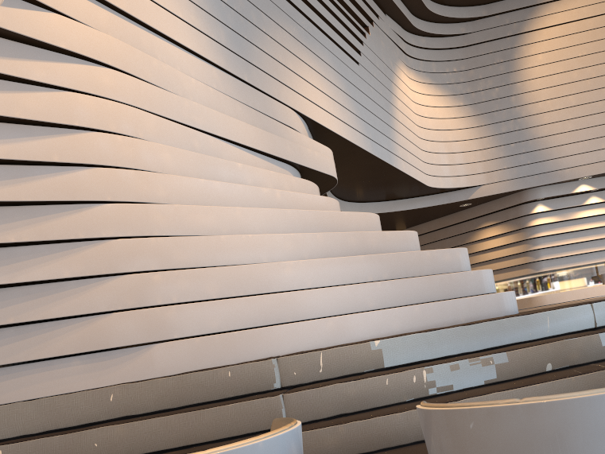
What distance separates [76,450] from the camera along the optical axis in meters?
3.16

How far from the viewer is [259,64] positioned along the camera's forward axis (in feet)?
18.0

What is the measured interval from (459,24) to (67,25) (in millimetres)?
8637

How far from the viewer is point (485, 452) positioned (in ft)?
5.00

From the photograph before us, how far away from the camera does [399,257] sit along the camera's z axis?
14.9 feet

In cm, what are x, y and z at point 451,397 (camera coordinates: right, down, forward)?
(77, 88, 354)

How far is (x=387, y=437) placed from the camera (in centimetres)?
332

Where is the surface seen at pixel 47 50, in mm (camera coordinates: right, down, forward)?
(-1202, -825, 3413)

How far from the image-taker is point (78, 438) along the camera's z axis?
317cm

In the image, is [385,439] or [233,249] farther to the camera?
[233,249]

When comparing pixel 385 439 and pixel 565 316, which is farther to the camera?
pixel 565 316

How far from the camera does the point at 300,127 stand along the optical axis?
607 centimetres

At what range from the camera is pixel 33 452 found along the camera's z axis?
3.12 m

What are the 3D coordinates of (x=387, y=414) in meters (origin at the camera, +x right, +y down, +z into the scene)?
(0.42, 0.91, 3.35)

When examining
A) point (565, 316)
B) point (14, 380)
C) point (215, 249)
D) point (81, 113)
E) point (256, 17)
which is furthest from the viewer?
point (256, 17)

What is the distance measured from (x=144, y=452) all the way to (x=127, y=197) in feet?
4.15

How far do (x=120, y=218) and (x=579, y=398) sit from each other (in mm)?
2594

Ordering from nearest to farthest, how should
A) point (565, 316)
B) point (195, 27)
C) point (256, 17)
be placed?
point (565, 316), point (195, 27), point (256, 17)

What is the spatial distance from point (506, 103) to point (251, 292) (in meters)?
8.12

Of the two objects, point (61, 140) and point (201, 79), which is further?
point (201, 79)

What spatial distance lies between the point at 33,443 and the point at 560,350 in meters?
2.88

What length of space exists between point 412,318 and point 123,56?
2205mm

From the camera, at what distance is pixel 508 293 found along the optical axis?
4726 millimetres
